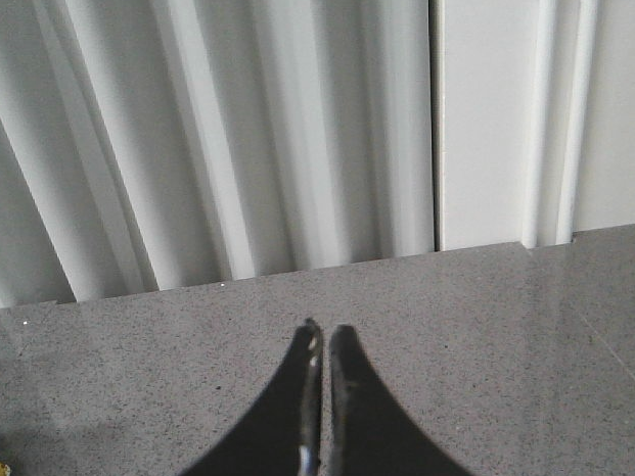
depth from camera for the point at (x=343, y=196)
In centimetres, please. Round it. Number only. 69
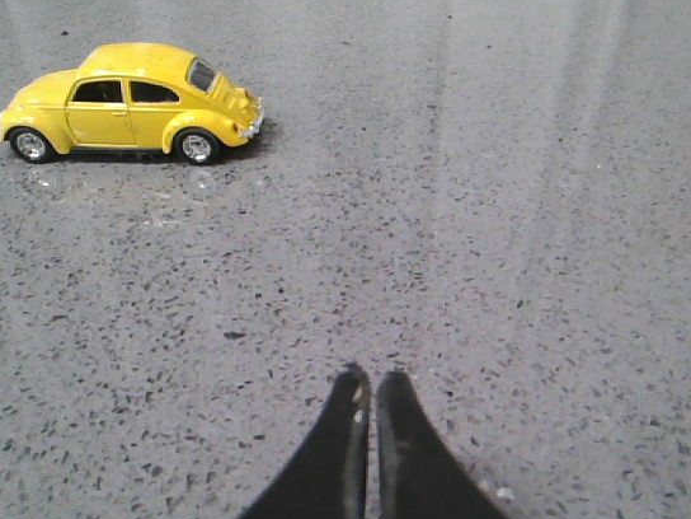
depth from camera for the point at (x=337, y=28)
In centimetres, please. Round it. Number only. 41
